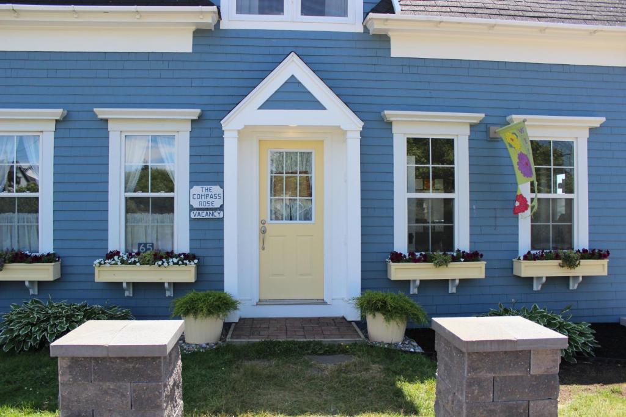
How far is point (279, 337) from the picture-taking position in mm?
5250

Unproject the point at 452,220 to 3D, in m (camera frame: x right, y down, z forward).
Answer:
(1.85, 0.15, 6.29)

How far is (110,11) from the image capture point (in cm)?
572

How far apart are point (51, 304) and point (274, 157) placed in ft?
10.4

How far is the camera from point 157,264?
5.68m

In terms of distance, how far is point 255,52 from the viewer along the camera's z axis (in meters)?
6.06

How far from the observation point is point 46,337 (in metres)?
4.97

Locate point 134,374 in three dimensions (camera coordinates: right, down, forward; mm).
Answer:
(-988, 919, 2615)

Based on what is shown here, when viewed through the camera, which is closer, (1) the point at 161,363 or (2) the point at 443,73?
(1) the point at 161,363

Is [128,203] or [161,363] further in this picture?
[128,203]

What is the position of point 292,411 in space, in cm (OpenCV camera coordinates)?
(-15, 154, 357)

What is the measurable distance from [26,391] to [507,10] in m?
6.98

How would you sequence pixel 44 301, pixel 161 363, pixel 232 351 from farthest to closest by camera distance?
1. pixel 44 301
2. pixel 232 351
3. pixel 161 363

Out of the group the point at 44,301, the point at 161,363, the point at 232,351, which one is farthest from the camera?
the point at 44,301

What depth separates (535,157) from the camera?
21.1 ft

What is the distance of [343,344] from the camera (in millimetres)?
5102

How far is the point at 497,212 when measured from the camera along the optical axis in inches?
249

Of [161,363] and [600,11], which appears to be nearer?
[161,363]

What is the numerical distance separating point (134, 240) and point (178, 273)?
796 millimetres

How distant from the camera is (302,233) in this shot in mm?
6234

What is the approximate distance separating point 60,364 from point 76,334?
0.18m

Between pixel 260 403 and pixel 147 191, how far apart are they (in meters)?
3.34

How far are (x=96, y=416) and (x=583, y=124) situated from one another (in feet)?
21.5
